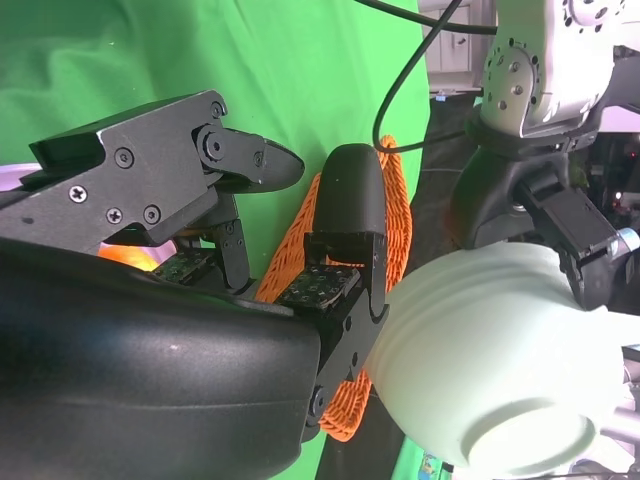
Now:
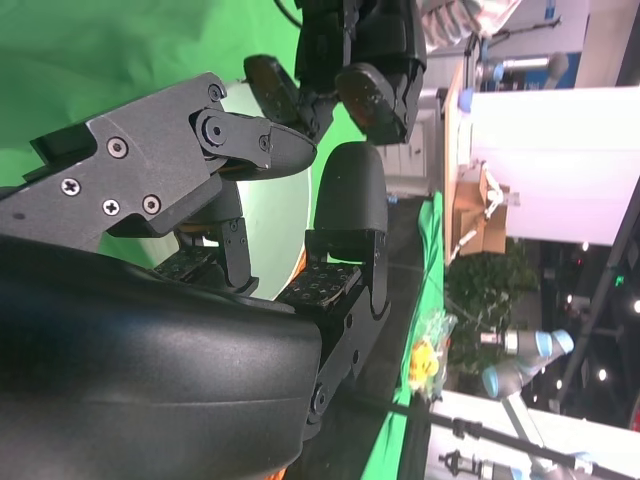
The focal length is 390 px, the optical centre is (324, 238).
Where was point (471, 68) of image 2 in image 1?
out of view
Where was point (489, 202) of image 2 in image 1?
hidden
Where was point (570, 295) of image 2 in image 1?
[619, 192]
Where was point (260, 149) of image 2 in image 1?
moved
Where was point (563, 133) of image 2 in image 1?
out of view
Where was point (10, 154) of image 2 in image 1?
[70, 59]
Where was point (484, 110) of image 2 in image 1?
out of view
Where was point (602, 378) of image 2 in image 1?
out of view
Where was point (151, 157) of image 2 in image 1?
moved
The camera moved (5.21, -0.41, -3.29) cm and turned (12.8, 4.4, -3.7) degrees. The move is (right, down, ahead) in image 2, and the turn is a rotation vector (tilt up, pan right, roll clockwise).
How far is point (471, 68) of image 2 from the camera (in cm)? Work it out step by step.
Match in image 1: out of view, so can't triangulate
Depth ≈ 239.4 cm
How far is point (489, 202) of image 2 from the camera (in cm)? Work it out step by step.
Match in image 1: hidden, so can't triangulate
Depth ≈ 221.5 cm
